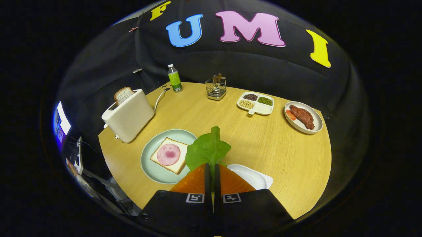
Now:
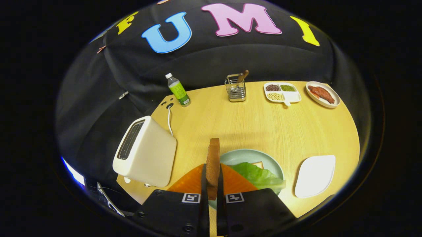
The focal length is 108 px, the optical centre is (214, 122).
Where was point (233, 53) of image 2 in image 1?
[231, 59]
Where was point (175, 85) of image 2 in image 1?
[172, 74]
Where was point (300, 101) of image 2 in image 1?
[268, 115]
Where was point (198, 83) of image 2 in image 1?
[195, 78]
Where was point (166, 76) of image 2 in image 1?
[169, 65]
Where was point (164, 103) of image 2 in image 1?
[164, 86]
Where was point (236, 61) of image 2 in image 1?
[232, 66]
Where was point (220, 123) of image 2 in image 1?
[188, 111]
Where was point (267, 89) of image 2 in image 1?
[244, 96]
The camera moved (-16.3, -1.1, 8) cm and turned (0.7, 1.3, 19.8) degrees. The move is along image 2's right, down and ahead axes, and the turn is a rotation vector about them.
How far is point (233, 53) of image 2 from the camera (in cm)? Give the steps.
Match in image 1: (231, 59)
Lens distortion: too large to triangulate
Depth by eye ≈ 45.0 cm
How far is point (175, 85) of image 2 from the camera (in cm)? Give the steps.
Match in image 1: (172, 74)
Lens distortion: too large to triangulate
Depth by eye ≈ 46.8 cm
